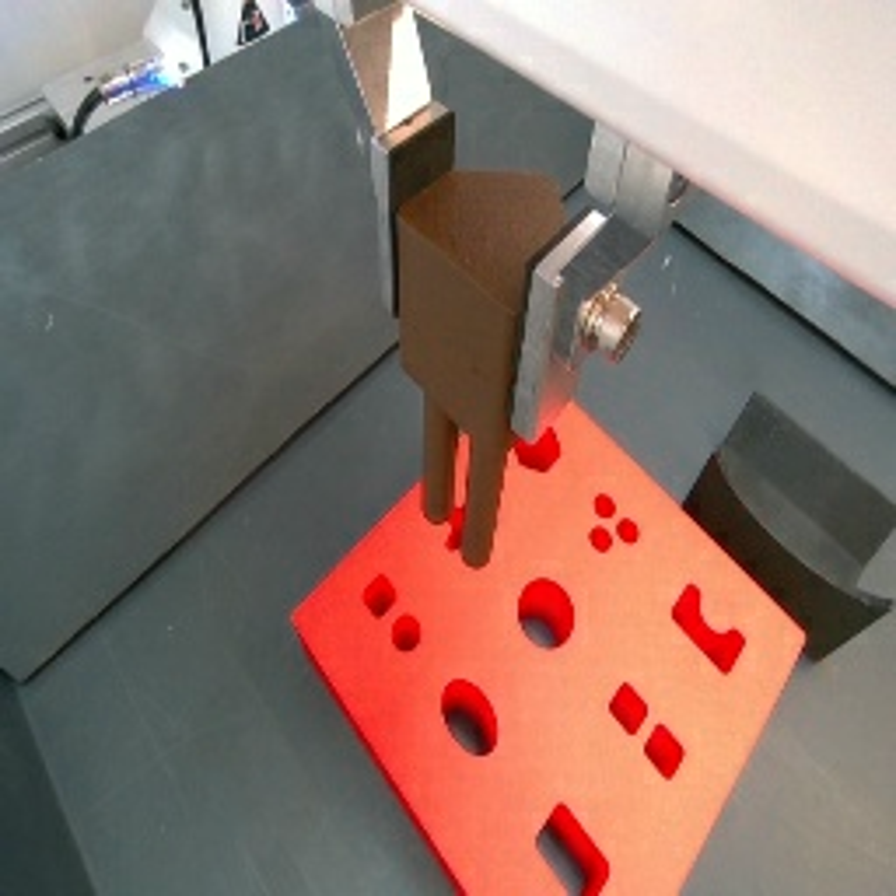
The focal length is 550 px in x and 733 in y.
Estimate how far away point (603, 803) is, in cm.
29.8
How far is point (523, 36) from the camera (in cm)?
8.1
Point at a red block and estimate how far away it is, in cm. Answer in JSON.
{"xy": [530, 666], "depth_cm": 33.0}
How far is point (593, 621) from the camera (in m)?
0.343
